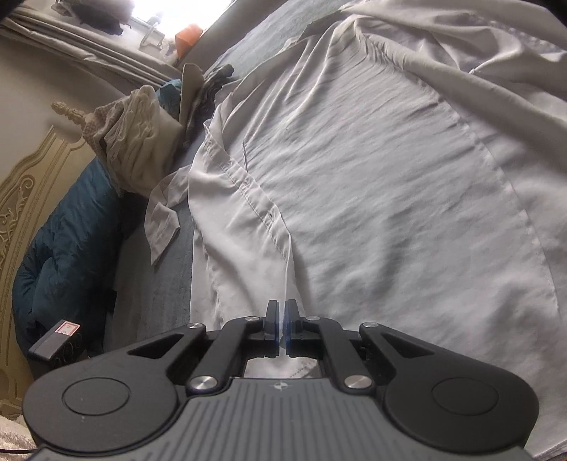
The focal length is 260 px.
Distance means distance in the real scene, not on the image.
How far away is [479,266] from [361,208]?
9.6cm

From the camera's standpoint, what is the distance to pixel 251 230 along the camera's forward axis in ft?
0.899

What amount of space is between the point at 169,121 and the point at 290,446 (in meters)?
0.715

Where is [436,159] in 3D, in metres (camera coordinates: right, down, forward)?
(0.105, -0.058, 0.154)

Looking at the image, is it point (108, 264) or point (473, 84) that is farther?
point (108, 264)

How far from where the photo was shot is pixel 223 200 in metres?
0.328

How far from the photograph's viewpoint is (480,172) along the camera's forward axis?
12.7 cm

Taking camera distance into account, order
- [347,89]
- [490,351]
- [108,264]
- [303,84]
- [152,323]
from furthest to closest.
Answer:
[108,264]
[152,323]
[303,84]
[347,89]
[490,351]

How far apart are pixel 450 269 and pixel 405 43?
0.232 meters

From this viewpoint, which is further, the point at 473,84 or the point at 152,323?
the point at 152,323

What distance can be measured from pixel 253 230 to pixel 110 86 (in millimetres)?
1928

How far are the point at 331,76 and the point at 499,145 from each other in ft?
0.721

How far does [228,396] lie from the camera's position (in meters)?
0.053

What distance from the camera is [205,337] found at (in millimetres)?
85

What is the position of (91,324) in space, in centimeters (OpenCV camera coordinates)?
(-67.6, 28.4, 72.7)

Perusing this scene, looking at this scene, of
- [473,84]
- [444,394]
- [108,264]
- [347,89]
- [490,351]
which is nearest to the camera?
[444,394]

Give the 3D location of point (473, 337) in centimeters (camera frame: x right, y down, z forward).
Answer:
(10.0, 4.9, 10.6)

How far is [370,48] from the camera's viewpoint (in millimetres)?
222

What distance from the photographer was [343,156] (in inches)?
8.63

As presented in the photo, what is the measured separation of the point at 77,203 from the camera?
804mm

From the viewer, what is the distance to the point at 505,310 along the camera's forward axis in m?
0.097

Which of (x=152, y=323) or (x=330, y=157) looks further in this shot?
(x=152, y=323)

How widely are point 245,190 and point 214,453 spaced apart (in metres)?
0.294
